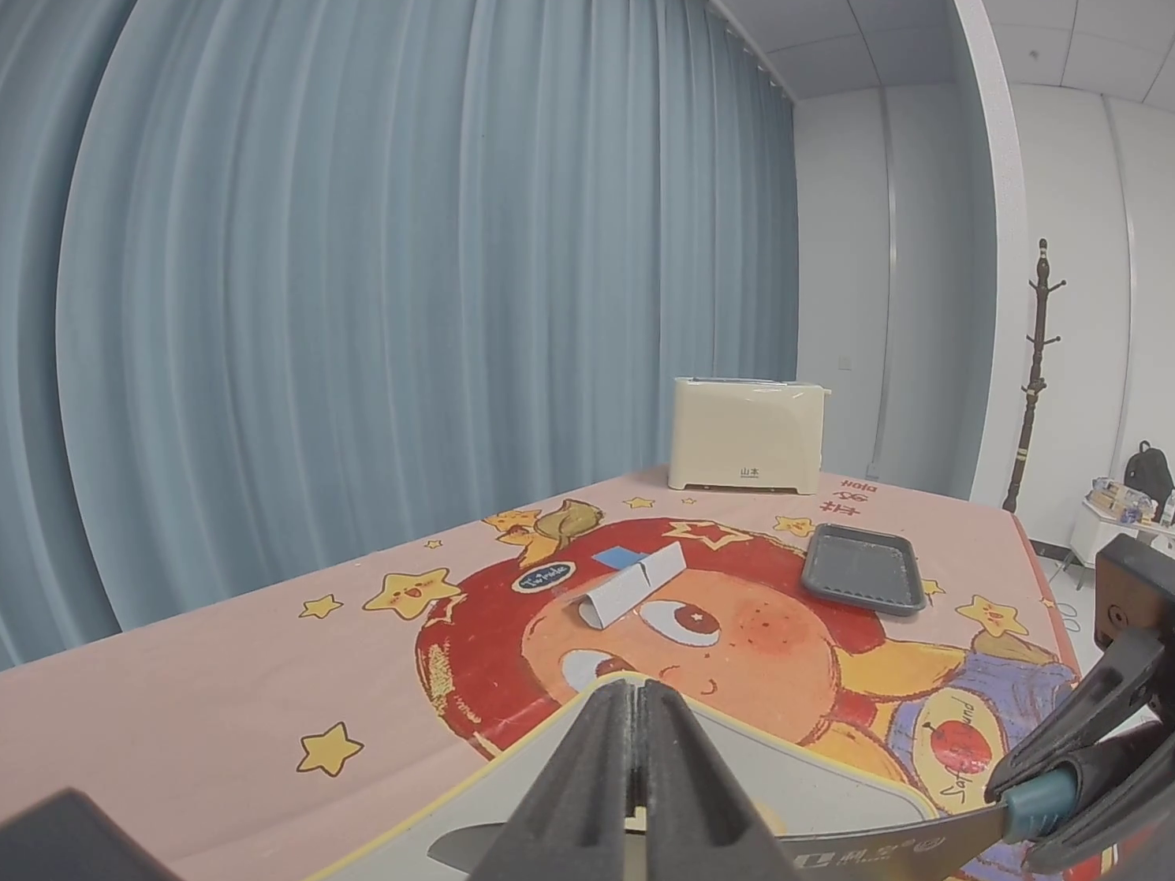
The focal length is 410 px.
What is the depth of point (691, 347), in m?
1.644
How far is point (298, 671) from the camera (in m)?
0.214
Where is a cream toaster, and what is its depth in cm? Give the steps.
Pixel: (741, 432)
Endpoints: (672, 433), (821, 438)
Size in pixels = sqrt((821 - 672)**2 + (438 - 433)**2) = 149 px
Actual size ~ 21.8 cm
Depth = focal length * actual size / size in pixels = 410 * 21.8 / 149 = 60.0 cm
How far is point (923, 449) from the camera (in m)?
2.340
